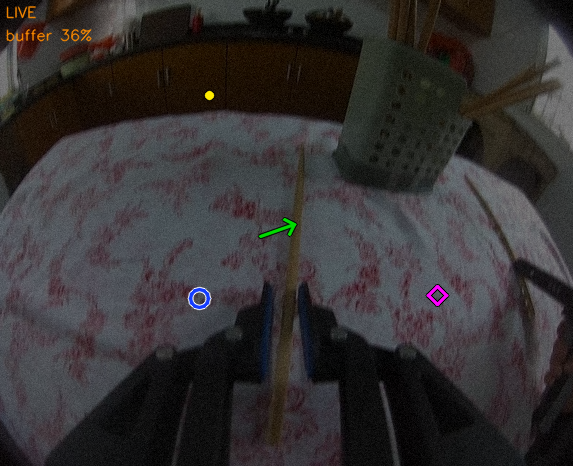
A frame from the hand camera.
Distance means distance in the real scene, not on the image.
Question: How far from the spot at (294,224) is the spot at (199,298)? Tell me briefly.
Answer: roughly 8.3 centimetres

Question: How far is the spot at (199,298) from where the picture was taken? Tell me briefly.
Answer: 12.0 centimetres from the camera.

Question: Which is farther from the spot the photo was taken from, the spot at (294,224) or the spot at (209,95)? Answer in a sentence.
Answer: The spot at (209,95) is further away.

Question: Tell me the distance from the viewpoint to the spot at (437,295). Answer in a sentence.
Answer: I'd estimate 14.0 centimetres.

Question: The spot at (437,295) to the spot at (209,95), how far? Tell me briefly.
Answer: 138.5 centimetres or so.

